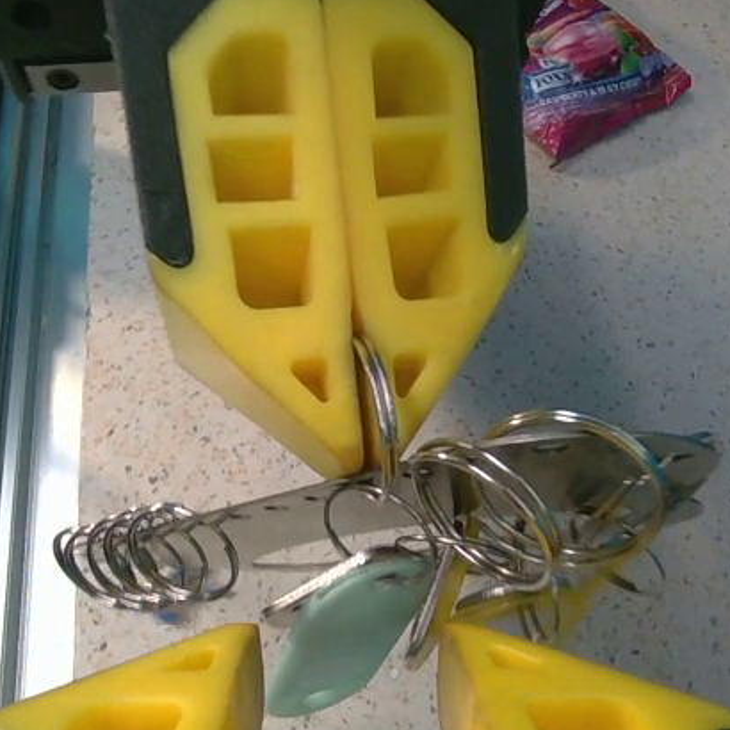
How far does the mint-green key tag near (351, 616) lie from the point of view of this shot? Tell me briefly.
Its depth is about 116 millimetres.
